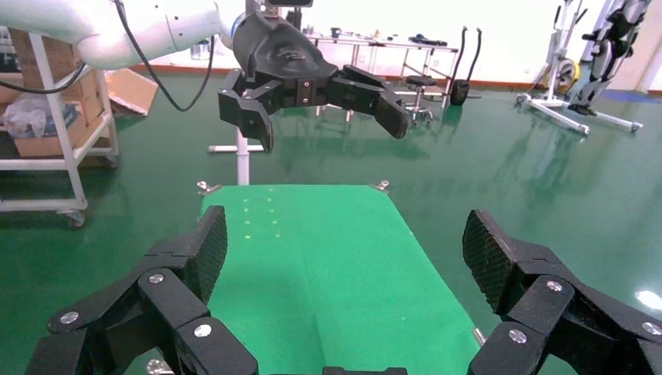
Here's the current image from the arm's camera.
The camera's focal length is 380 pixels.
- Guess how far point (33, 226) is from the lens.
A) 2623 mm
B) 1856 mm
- B
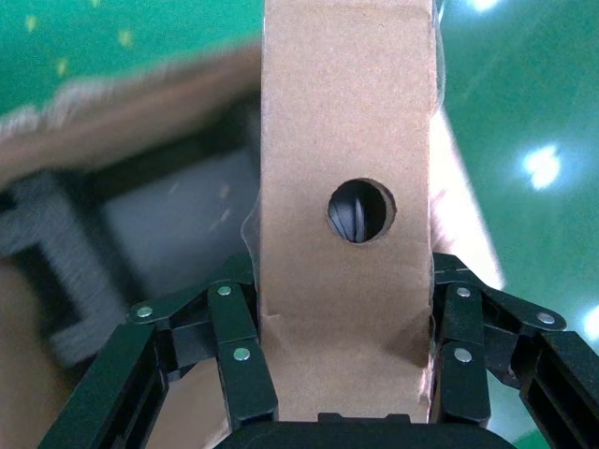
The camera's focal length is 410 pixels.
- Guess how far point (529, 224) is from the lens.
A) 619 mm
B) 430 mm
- A
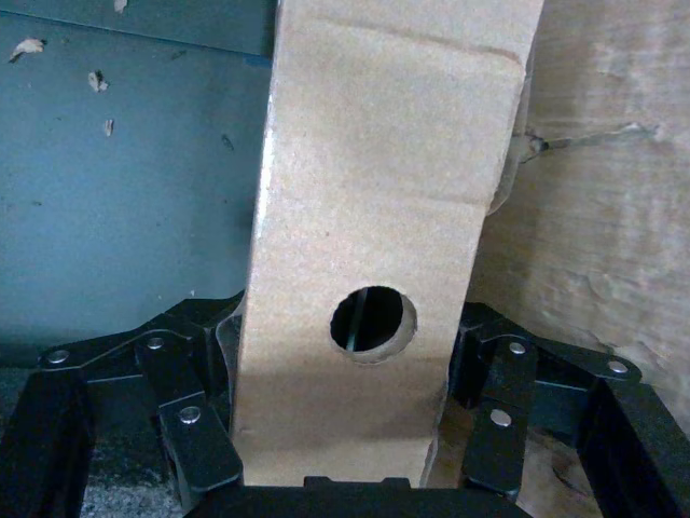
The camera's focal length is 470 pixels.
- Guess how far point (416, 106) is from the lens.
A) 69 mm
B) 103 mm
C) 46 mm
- B
